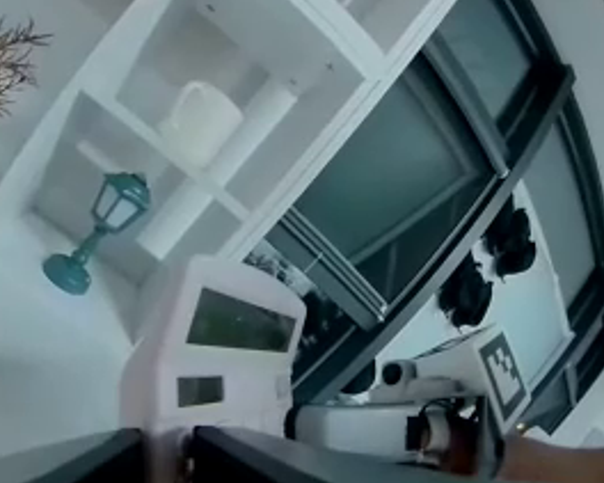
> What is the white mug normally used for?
It is normally used for drinking beverages such as coffee or tea.
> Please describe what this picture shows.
The picture shows a tilted indoor view of a white shelf unit holding a mug and a small teal lantern, with a white device with dark panels in front, dark-framed windows behind, and part of another robotic gripper or similar equipment near a black-and-white marker.
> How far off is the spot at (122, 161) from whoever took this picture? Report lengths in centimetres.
Roughly 59.2 centimeters.
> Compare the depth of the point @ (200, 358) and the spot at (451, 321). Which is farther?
The spot at (451, 321).
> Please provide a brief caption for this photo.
Tilted view of white shelving beside windows
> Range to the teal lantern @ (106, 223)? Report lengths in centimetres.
Roughly 39.5 centimeters.
